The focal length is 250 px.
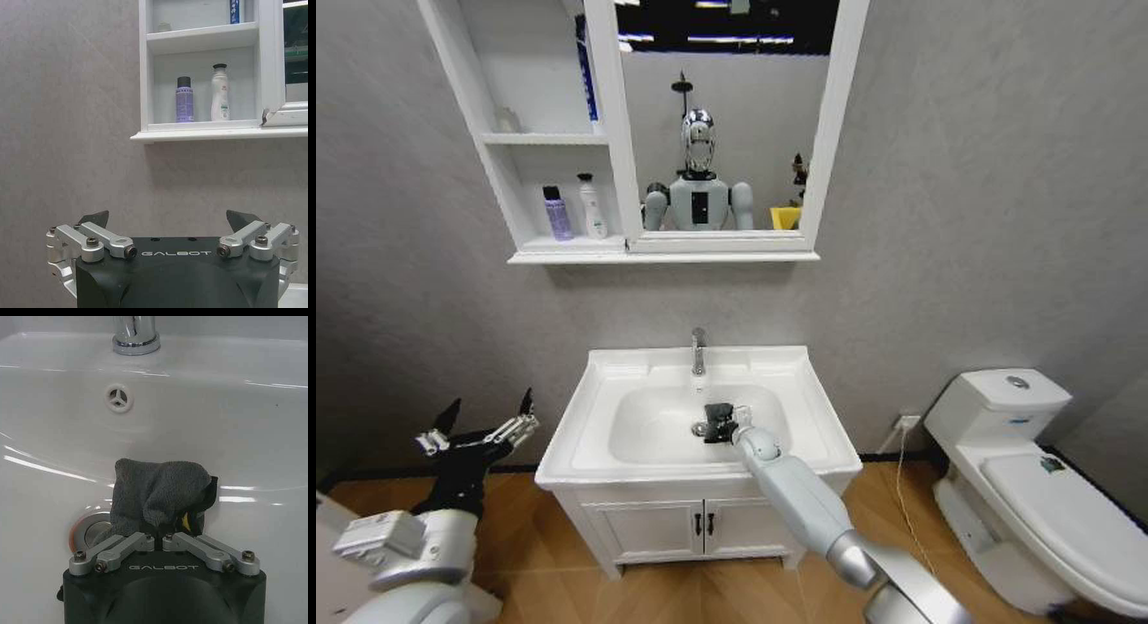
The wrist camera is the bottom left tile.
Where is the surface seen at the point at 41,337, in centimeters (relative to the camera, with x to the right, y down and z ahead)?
(-13.6, -16.1, 29.3)

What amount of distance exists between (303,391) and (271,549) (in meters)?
0.14

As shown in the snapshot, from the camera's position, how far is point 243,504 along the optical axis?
247 mm

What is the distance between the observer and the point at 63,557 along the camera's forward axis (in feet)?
0.77

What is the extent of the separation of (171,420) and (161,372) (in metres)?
0.04

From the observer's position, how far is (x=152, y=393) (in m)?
0.22

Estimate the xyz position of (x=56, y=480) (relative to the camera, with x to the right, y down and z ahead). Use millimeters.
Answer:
(-111, 12, 275)

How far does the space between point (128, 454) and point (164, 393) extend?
74 millimetres

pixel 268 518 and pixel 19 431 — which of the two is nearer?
pixel 268 518

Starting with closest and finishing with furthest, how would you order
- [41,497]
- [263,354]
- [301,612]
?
[301,612], [263,354], [41,497]

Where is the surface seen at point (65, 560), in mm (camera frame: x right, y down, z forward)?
(-85, 87, 232)

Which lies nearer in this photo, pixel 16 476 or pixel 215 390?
pixel 215 390

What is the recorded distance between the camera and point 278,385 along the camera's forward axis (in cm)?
20.1

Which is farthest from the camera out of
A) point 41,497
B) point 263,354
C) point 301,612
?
point 41,497

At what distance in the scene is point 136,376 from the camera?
22.3 cm

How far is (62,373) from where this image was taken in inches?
9.23

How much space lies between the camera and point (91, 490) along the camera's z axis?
0.885 feet

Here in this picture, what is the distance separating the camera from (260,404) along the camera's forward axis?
20.4 centimetres

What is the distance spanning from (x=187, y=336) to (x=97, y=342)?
0.10 metres

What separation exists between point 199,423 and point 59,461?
0.16 metres

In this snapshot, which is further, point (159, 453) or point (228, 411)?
point (159, 453)

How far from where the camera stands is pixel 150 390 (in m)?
0.22

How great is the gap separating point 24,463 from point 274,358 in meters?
0.28
